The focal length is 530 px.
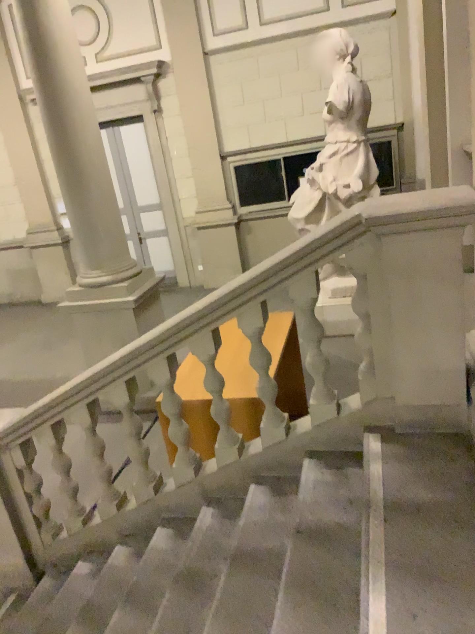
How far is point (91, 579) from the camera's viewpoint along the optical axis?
9.98 ft

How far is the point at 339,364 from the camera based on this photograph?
2537 mm

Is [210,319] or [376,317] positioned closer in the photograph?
[376,317]

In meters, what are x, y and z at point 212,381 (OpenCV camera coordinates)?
(-0.12, 0.37, 2.72)

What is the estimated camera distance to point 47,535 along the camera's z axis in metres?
3.40

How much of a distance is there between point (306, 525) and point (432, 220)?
4.45 feet

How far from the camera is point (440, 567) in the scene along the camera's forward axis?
171cm

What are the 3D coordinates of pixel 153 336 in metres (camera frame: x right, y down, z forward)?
(-0.42, 0.14, 2.69)

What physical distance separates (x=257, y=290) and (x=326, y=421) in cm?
76

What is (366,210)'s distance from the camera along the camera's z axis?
2.19 meters

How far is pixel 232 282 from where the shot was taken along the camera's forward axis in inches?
100

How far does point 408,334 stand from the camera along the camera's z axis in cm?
228

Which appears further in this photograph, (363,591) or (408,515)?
(408,515)

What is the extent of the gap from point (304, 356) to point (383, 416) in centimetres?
46

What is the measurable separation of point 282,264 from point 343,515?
3.56ft

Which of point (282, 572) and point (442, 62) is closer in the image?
point (282, 572)

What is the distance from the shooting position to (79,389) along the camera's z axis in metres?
2.89

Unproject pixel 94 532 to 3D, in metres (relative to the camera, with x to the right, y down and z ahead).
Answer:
(-0.88, 1.37, 3.27)

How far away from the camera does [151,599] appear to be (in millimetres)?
2451

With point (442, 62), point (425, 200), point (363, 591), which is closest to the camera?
point (363, 591)

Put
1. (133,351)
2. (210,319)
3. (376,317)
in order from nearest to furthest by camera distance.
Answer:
(376,317) → (210,319) → (133,351)

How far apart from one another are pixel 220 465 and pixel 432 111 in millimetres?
3269

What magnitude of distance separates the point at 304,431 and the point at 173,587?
950 millimetres
